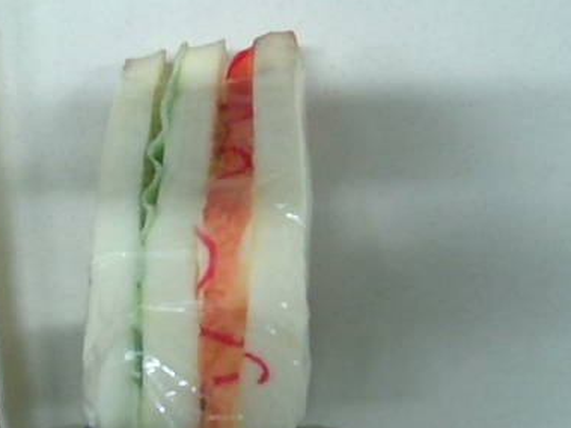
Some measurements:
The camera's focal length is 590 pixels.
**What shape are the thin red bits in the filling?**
Thin, curly strands

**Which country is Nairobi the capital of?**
Kenya

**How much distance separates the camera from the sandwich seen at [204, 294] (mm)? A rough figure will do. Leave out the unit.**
116

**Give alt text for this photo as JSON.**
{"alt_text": "A plastic-wrapped sandwich with layered fillings on a pale surface"}

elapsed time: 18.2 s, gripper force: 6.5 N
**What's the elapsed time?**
The elapsed time is 18.2 s.

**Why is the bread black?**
The bread isn't black; it's white, with slightly brownish edges at the top.

